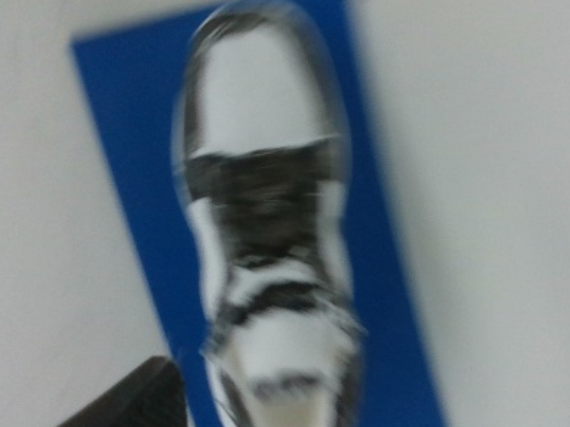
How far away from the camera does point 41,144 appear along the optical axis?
0.787 ft

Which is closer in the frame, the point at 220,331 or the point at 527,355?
the point at 220,331

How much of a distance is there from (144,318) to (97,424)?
16.1 centimetres

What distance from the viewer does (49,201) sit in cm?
24.2

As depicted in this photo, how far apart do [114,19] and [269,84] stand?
7.4 cm

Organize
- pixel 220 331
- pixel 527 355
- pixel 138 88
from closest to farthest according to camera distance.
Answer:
pixel 220 331 → pixel 138 88 → pixel 527 355

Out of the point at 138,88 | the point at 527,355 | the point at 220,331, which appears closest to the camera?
the point at 220,331

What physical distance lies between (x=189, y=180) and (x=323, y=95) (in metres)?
0.051

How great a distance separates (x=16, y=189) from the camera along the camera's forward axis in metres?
0.241

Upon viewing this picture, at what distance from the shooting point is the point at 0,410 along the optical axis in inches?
9.85

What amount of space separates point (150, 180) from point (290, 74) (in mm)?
73

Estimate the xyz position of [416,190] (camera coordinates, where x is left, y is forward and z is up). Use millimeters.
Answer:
(-52, 253, 9)

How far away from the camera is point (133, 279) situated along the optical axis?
0.248 m

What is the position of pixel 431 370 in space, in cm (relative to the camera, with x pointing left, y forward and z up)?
(-5.9, 25.9, -6.4)

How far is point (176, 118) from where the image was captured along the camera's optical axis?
0.241 meters

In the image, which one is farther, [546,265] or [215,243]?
[546,265]

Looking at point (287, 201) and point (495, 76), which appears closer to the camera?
point (287, 201)

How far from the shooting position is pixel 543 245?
0.850 ft

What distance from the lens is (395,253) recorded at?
0.253 meters

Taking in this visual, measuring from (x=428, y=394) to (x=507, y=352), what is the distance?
3.8cm

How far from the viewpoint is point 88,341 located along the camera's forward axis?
9.82 inches

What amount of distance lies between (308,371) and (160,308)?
0.084m

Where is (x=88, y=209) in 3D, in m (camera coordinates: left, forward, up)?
(0.071, 0.243, 0.001)
